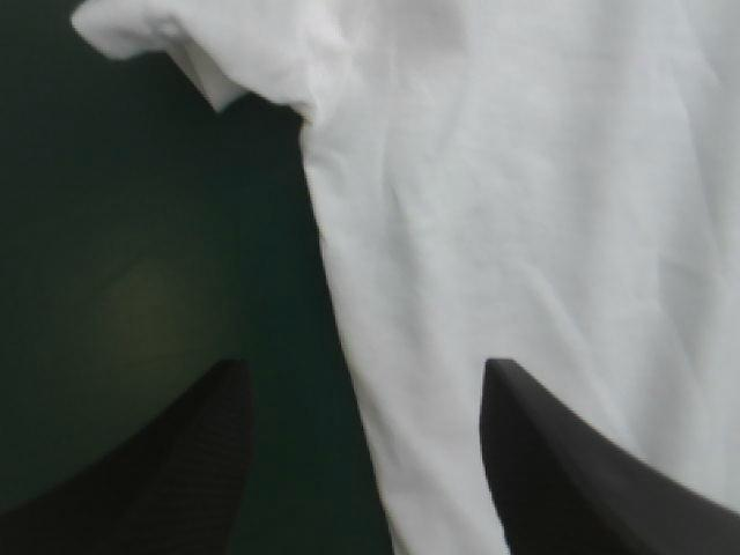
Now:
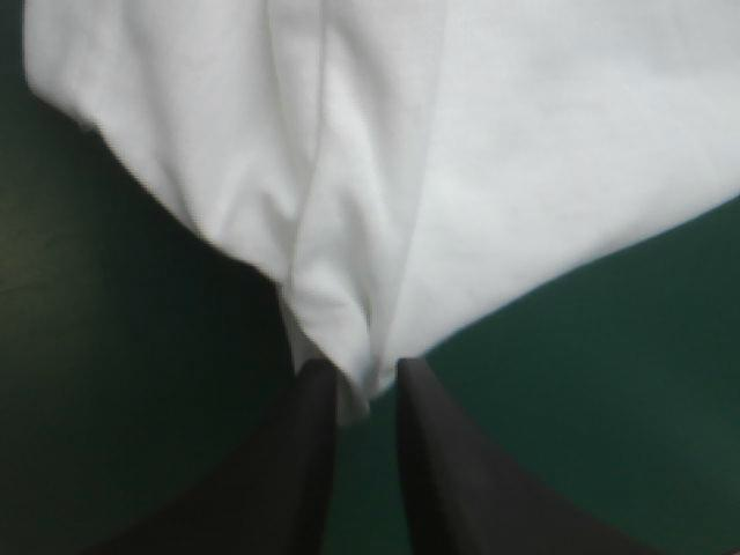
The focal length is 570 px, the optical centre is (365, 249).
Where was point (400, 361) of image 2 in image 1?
on the gripper
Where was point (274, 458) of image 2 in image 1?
on the gripper
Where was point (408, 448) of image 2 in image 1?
on the gripper
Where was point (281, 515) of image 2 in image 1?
on the gripper
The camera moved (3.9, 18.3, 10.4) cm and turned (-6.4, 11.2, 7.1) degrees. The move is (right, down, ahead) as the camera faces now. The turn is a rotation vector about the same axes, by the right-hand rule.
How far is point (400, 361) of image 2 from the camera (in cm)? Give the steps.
In image 1: it moves with the camera, so can't triangulate
Depth by eye ~ 11.4 cm
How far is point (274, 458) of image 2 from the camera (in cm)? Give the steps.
In image 1: it moves with the camera, so can't triangulate
Depth by eye ~ 8.0 cm
